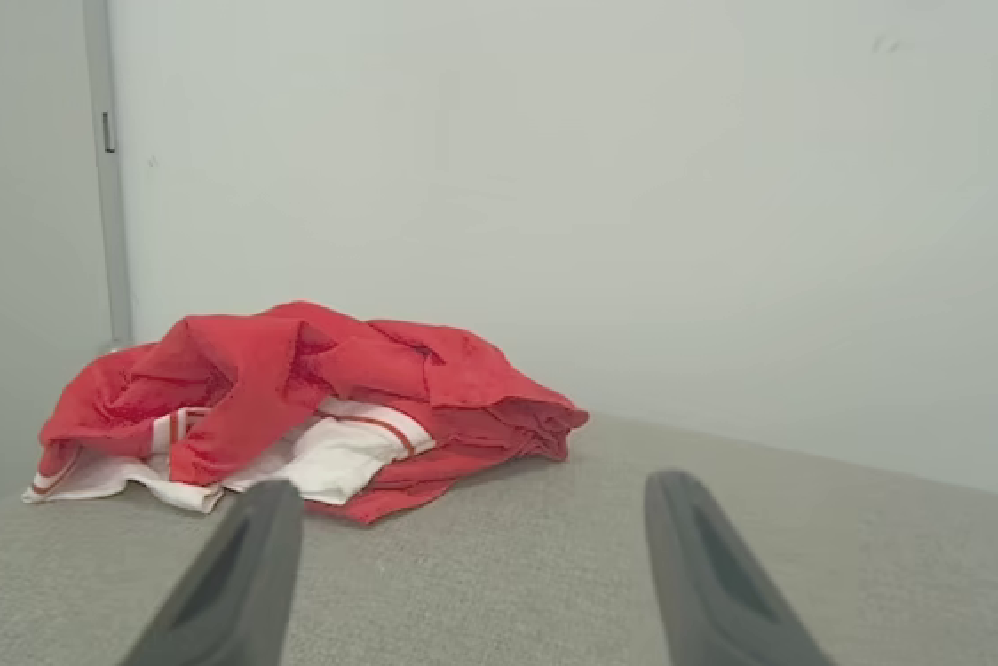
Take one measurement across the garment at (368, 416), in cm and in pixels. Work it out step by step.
Physical span: about 27.2 cm
Edge pixels: (62, 394), (576, 431)
Span in pixels = sqrt((576 - 62)^2 + (431 - 394)^2) = 515 px
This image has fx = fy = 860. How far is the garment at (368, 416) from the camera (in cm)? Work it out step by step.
Distance = focal length * physical span / span in pixels = 860 * 27.2 / 515 = 45.4 cm
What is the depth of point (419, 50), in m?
0.705
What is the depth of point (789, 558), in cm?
41.1
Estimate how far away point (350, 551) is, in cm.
38.3
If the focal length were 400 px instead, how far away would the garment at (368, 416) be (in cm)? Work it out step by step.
Distance = focal length * physical span / span in pixels = 400 * 27.2 / 515 = 21.1 cm
